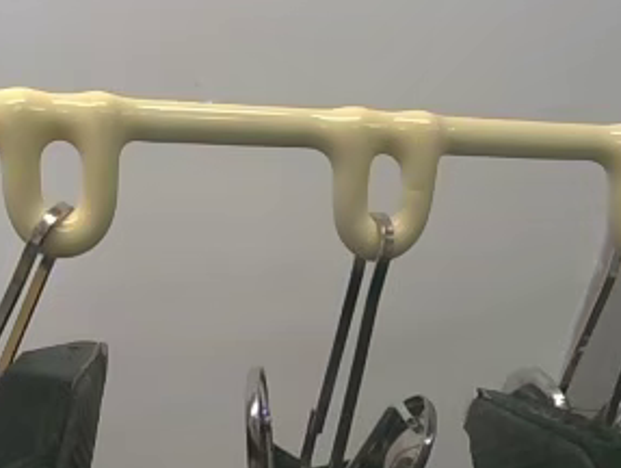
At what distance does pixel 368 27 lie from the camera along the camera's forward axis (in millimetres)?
658

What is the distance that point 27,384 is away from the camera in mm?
79

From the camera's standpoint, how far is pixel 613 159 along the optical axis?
0.20 m

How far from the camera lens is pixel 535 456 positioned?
3.49 inches

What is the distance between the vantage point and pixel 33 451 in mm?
69

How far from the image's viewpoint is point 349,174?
0.18m

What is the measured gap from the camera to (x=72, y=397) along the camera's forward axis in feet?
0.26

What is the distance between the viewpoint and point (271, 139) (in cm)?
17.3

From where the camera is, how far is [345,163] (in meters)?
0.18
